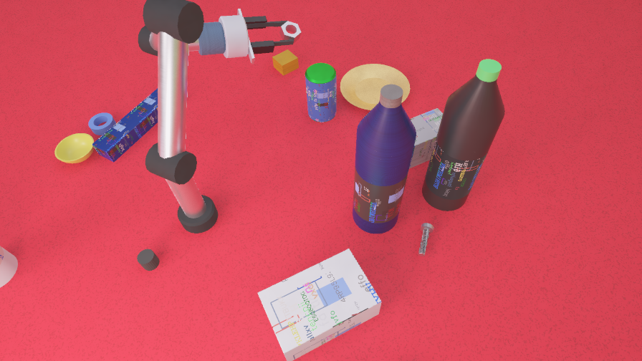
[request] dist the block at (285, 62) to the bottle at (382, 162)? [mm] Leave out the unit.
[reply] 538
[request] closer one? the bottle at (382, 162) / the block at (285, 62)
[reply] bottle
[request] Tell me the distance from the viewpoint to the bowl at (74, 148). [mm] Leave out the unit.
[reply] 924
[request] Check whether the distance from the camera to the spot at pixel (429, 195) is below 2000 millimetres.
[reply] Yes.
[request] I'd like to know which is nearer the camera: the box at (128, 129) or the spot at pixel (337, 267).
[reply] spot at pixel (337, 267)
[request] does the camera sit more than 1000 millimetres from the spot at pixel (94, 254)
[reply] No.
